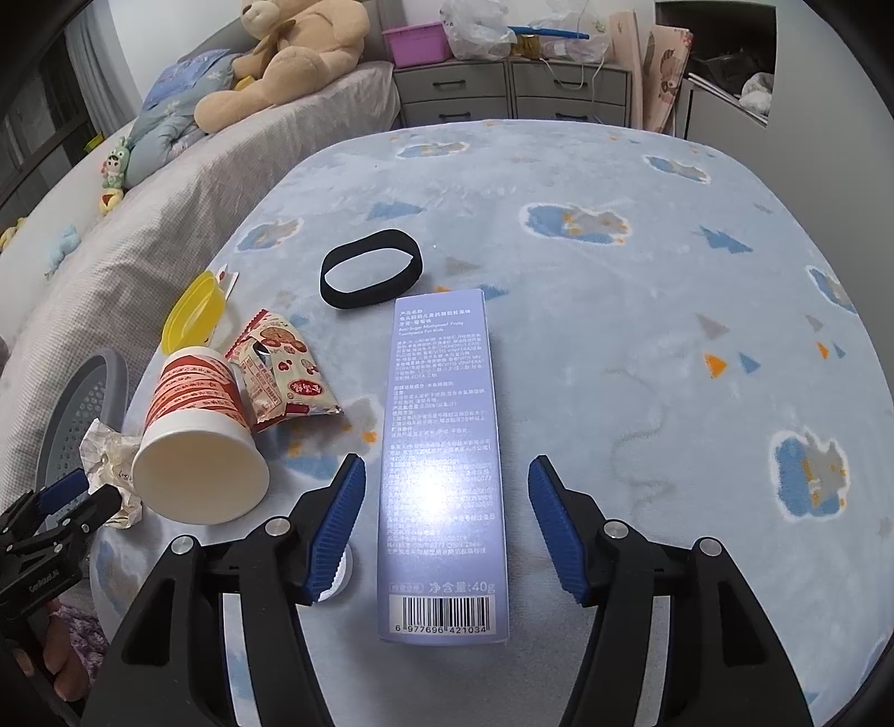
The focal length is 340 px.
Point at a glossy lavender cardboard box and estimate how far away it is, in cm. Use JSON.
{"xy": [442, 465], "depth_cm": 11.9}
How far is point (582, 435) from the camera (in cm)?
14.9
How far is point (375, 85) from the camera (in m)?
0.90
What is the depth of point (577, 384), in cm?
16.3
